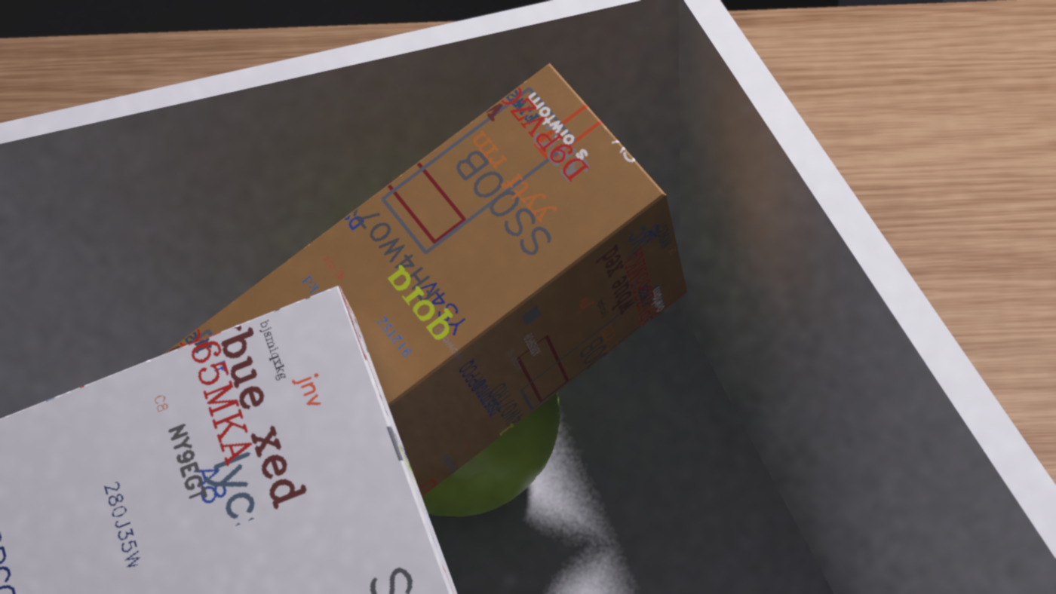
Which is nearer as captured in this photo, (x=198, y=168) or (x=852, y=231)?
(x=852, y=231)

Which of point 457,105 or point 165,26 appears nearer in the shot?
point 457,105

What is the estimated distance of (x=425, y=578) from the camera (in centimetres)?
51.6

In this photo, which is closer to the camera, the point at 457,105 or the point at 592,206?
the point at 592,206

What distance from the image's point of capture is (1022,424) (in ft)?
2.448

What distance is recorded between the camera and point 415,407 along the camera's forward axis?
58.6 cm

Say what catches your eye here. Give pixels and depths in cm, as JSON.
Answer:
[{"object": "box", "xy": [490, 271], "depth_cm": 58.1}]

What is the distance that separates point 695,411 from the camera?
2.488 feet

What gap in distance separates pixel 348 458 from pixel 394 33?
48.5 cm

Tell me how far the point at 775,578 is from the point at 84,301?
0.288 metres

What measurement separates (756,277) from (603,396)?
11.2 cm

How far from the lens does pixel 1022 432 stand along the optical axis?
743 millimetres

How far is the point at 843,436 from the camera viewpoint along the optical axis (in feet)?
2.065

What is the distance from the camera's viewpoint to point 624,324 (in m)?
0.651

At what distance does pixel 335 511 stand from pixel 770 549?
0.233 m

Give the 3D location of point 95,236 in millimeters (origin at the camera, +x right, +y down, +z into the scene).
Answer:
(-164, -23, 686)

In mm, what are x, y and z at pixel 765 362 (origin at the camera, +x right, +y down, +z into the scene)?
(92, 25, 698)

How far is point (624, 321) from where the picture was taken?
64.9cm
